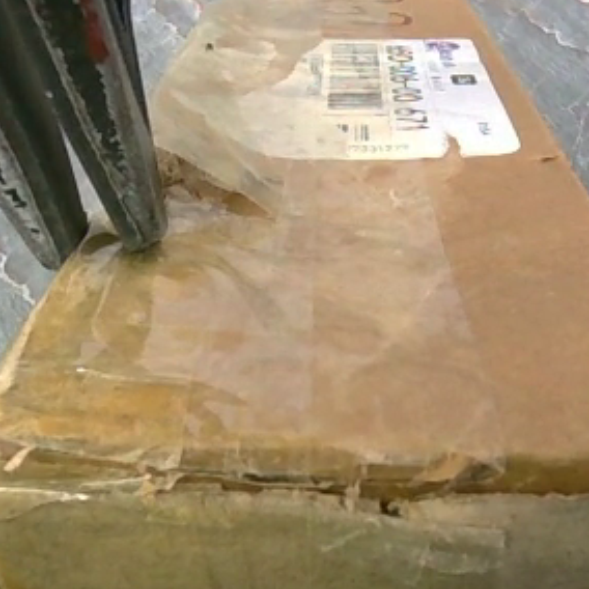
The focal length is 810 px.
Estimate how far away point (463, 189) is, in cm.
12.3
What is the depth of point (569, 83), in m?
0.302
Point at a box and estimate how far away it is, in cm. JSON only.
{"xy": [341, 494], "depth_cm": 7.1}
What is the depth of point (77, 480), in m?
0.070
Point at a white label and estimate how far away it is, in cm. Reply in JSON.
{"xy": [368, 100], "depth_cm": 15.8}
